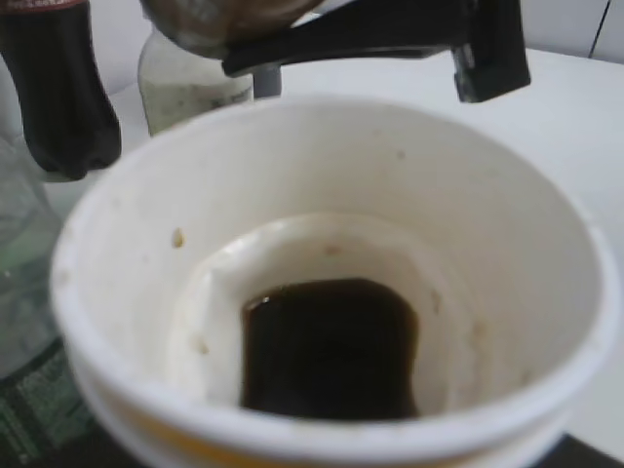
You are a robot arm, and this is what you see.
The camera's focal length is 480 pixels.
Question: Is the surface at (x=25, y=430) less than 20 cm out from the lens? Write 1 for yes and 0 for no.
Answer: 1

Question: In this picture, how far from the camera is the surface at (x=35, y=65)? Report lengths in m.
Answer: 0.292 m

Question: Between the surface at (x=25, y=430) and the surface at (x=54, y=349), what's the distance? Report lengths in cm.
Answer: 2.1 cm

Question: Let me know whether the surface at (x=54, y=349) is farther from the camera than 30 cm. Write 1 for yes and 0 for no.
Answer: 0

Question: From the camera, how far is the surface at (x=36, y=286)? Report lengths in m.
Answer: 0.126 m

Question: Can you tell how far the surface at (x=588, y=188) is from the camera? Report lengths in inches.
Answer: 12.9 in

